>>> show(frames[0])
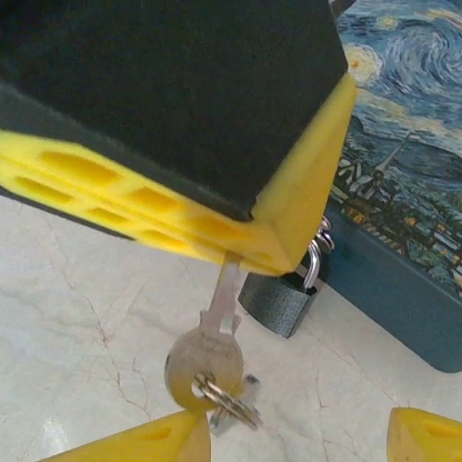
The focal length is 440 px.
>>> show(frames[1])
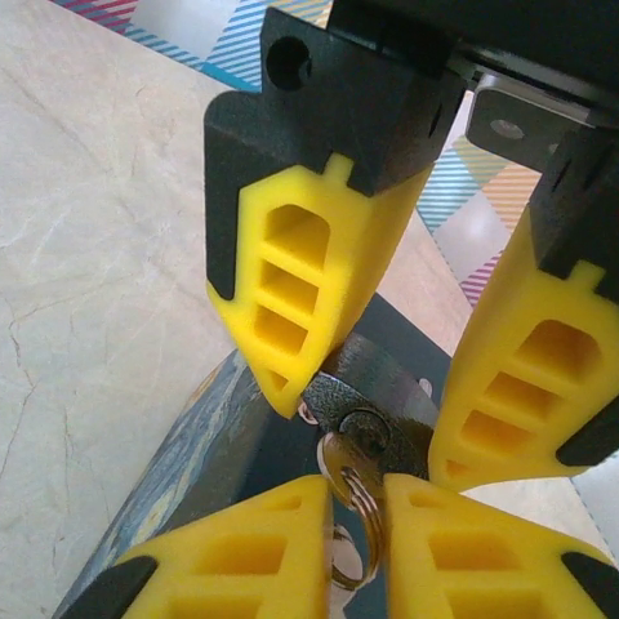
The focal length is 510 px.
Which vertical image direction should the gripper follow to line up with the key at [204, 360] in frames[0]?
up
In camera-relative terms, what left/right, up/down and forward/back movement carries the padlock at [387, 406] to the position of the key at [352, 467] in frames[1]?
left 0.7 cm, down 1.2 cm, back 0.2 cm
